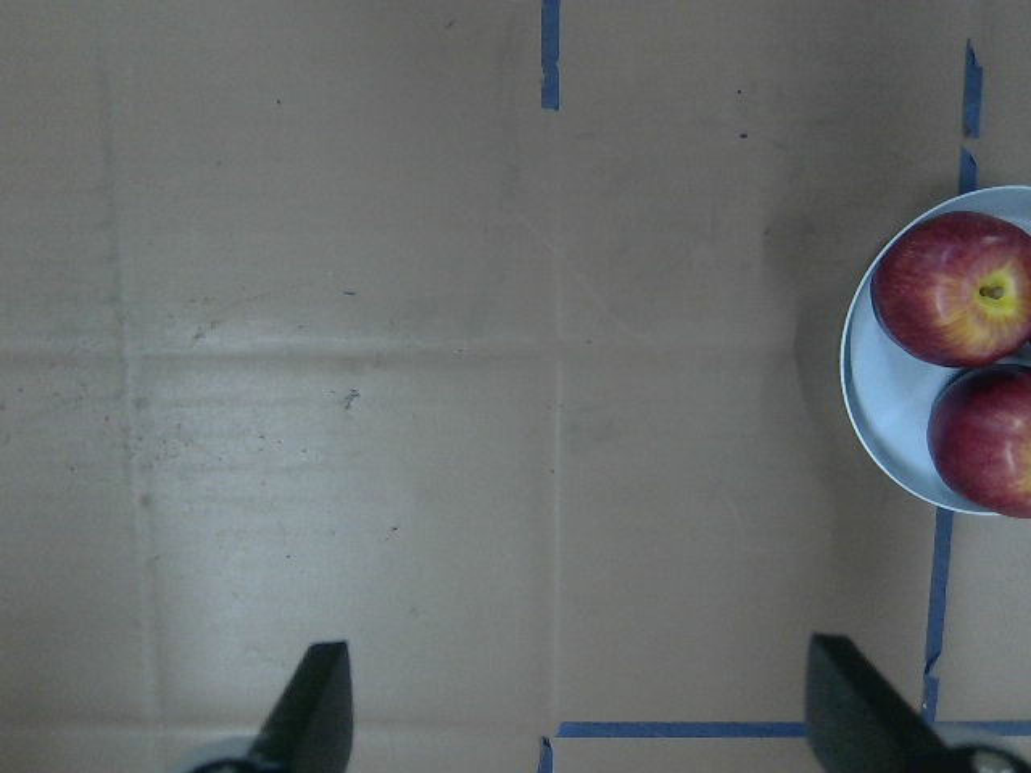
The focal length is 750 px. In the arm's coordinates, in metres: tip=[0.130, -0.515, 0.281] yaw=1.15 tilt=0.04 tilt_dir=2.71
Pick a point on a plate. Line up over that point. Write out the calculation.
Plate: at (890, 387)
Spot straight below the gripper: (543, 458)
Offset right in the image ≈ 0.198 m
Offset up in the image ≈ 0.037 m
Image right, in the arm's axes = (cos(yaw), sin(yaw)) = (cos(1.15), sin(1.15)) = (0.408, 0.913)
Image up, in the arm's axes = (-sin(yaw), cos(yaw)) = (-0.913, 0.408)
Move = offset right × image right + offset up × image up = 0.198 × (0.408, 0.913) + 0.037 × (-0.913, 0.408) = (0.047, 0.196) m
New position = tip + move = (0.130, -0.515) + (0.047, 0.196) = (0.177, -0.319) m
Distance to move = √(0.047² + 0.196²) = 0.202 m
Already lined up (within 0.02 m)? 0.202 ≥ 0.02, so no
